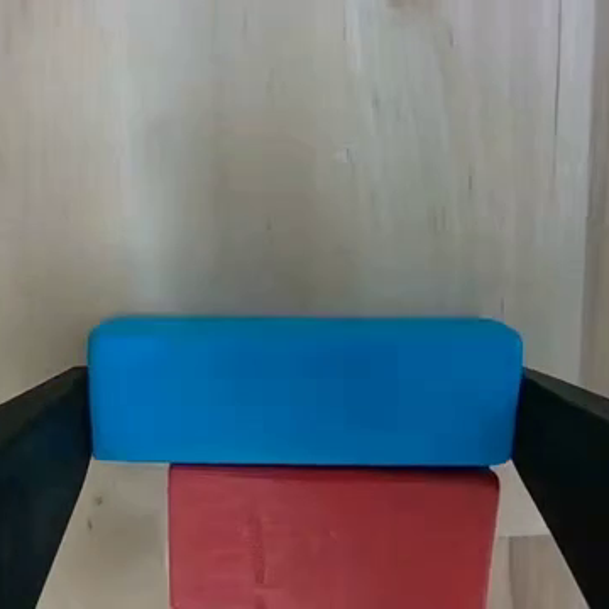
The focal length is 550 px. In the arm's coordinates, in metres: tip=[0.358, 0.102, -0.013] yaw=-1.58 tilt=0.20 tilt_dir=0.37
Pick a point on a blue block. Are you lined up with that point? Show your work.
Blue block: at (274, 391)
Going straight down, the gripper lands at: (313, 393)
Offset right in the image ≈ -0.007 m
Offset up in the image ≈ 0.006 m
Image right, in the arm's axes = (cos(yaw), sin(yaw)) = (cos(-1.58), sin(-1.58)) = (-0.009, -1.000)
Image up, in the arm's axes = (-sin(yaw), cos(yaw)) = (1.000, -0.009)
Move = offset right · image right + offset up · image up = -0.007 · (-0.009, -1.000) + 0.006 · (1.000, -0.009) = (0.006, 0.007) m
Target = tip + move = (0.358, 0.102) + (0.006, 0.007) = (0.364, 0.109) m
Distance to move = √(0.006² + 0.007²) = 0.009 m
Lined up (within 0.02 m)? 0.009 < 0.02, so yes
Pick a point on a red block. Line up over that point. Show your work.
Red block: at (293, 538)
Going straight down, the gripper lands at: (313, 393)
Offset right in the image ≈ -0.003 m
Offset up in the image ≈ -0.021 m
Image right, in the arm's axes = (cos(yaw), sin(yaw)) = (cos(-1.58), sin(-1.58)) = (-0.009, -1.000)
Image up, in the arm's axes = (-sin(yaw), cos(yaw)) = (1.000, -0.009)
Move = offset right · image right + offset up · image up = -0.003 · (-0.009, -1.000) + (-0.021) · (1.000, -0.009) = (-0.021, 0.003) m
Target = tip + move = (0.358, 0.102) + (-0.021, 0.003) = (0.337, 0.105) m
Distance to move = √((-0.021)² + 0.003²) = 0.021 m
Lined up to begin with (within 0.02 m)? 0.021 ≥ 0.02, so no
